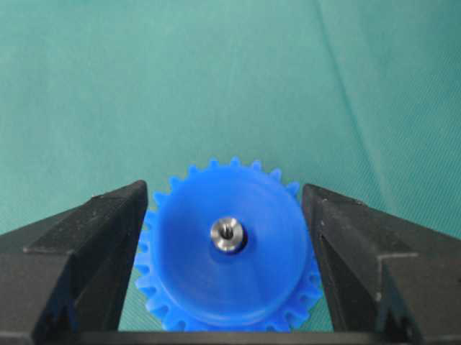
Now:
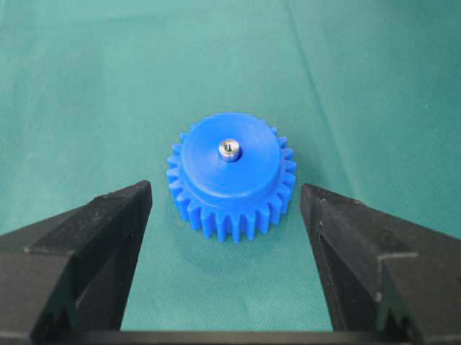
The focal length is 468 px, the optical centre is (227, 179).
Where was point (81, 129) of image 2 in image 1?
[13, 169]
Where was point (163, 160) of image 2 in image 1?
hidden
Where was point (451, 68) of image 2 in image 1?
out of view
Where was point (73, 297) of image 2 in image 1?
on the gripper
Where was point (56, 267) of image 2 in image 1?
on the gripper
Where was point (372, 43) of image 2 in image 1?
[427, 36]
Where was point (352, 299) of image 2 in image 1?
on the gripper
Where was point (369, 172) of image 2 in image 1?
hidden
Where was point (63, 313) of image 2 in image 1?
on the gripper
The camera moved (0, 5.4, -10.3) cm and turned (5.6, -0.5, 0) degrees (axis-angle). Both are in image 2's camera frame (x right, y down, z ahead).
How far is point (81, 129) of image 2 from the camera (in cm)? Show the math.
In image 1: (13, 169)
Lens distortion: small
Corrected for the turn = (13, 169) rotated by (-5.6, 0.5, 0) degrees = (17, 215)
Shift in y = 215 - 129 = 86 px
Pixels from centre = 215 - 179 = 36 px
Depth = (focal length * move down - pixels from centre * move ahead) / shift = (468 * 5.4 - 36 * (-10.3)) / 86 = (2527.2 - (-370.8)) / 86 = 2898 / 86 = 33.7 cm
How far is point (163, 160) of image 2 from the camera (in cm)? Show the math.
In image 1: hidden, so can't triangulate
Depth ~ 32.4 cm
